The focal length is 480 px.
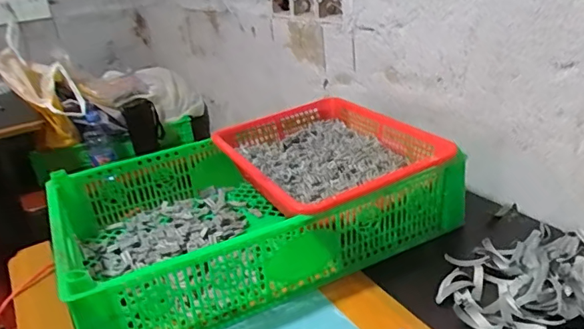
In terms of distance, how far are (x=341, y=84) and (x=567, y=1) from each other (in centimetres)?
45.6

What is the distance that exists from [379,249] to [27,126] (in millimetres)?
1001

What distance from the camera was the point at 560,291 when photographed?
1.582 feet

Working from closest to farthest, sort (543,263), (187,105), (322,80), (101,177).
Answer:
(543,263) < (101,177) < (322,80) < (187,105)

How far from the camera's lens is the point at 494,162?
672 millimetres

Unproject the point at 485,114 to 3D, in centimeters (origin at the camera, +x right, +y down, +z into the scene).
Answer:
(26.4, -6.8, 66.2)

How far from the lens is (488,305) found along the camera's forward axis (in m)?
0.49

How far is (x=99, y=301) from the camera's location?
1.388 ft

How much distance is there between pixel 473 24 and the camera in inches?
25.08

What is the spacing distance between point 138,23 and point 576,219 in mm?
1618

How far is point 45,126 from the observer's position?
1.27 meters

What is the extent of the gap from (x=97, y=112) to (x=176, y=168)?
78.1 cm

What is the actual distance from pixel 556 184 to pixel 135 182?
0.56m

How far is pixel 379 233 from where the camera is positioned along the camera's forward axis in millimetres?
576

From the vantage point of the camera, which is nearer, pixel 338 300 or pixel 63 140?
pixel 338 300

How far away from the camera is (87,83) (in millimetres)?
1371

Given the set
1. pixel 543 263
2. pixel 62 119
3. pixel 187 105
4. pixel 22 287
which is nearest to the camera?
pixel 543 263

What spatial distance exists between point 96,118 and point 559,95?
1.17 meters

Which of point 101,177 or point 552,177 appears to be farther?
point 101,177

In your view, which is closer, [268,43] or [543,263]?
[543,263]

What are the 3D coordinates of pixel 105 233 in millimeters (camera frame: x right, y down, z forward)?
(-255, 95, 665)

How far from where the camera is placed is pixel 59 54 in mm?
1353

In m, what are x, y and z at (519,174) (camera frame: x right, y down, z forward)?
(0.304, 0.014, 0.649)
